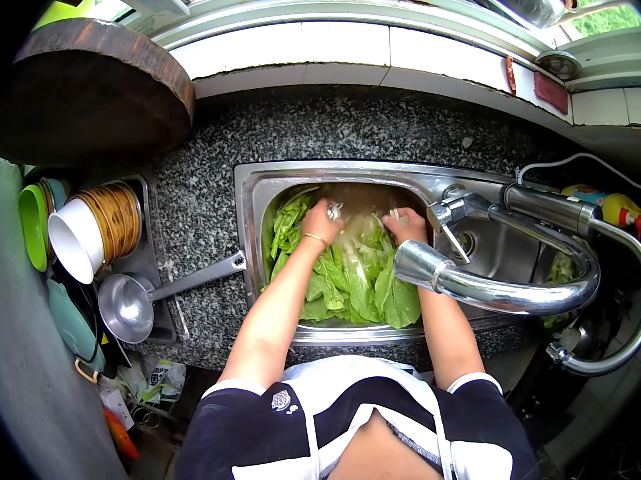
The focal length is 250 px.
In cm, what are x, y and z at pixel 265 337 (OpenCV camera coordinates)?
(-8.3, 14.2, 33.6)

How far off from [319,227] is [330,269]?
0.101 meters

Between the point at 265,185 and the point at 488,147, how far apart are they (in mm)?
426

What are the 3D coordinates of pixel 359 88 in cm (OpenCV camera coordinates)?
(5.1, -21.8, 30.3)

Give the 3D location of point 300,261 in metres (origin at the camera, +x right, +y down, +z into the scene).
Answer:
(-0.034, 0.036, 0.418)

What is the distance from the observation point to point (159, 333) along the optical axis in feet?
1.553

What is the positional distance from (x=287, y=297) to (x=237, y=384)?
167 millimetres

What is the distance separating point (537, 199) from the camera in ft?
0.956

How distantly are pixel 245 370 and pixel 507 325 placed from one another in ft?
2.006

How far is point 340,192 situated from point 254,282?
0.838ft

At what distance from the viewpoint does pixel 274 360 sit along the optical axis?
0.329 meters

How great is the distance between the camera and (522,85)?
0.201 m

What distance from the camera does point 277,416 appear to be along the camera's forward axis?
199 mm

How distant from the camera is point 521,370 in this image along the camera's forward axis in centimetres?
66.1

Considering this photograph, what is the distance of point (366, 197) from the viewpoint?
0.522 metres

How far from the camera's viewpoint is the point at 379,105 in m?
0.359

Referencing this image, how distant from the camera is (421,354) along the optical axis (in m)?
0.495

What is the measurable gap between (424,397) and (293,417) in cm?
15.1

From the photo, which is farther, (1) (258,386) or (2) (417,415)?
(1) (258,386)
